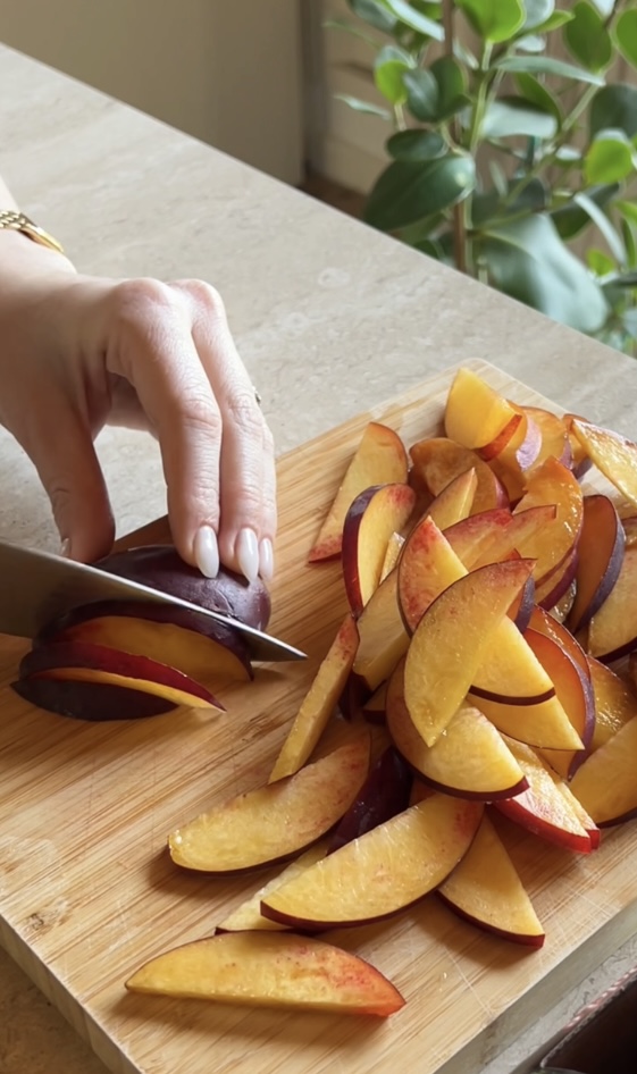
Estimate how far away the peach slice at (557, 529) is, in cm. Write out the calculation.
Edge pixels: (553, 458), (536, 584)
True size ≈ 3.7 cm
Apparent size = sqrt((553 - 536)^2 + (584 - 458)^2) = 127 px
Focal length ≈ 1670 px
Distance from the camera = focal length * true size / apparent size = 1670 * 3.7 / 127 = 48.7 cm
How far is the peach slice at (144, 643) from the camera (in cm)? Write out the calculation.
Edge pixels: (67, 626), (250, 678)
True size ≈ 5.2 cm
Apparent size = sqrt((250 - 67)^2 + (678 - 626)^2) = 190 px
Distance from the camera = focal length * true size / apparent size = 1670 * 5.2 / 190 = 45.7 cm
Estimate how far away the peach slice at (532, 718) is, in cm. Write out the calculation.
Edge pixels: (468, 693), (583, 749)
True size ≈ 3.3 cm
Apparent size = sqrt((583 - 468)^2 + (749 - 693)^2) = 128 px
Distance from the camera = focal length * true size / apparent size = 1670 * 3.3 / 128 = 43.1 cm
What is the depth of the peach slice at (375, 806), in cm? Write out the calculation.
Edge pixels: (393, 748), (329, 854)
True size ≈ 3.2 cm
Apparent size = sqrt((393 - 329)^2 + (854 - 748)^2) = 124 px
Distance from the camera = focal length * true size / apparent size = 1670 * 3.2 / 124 = 43.1 cm
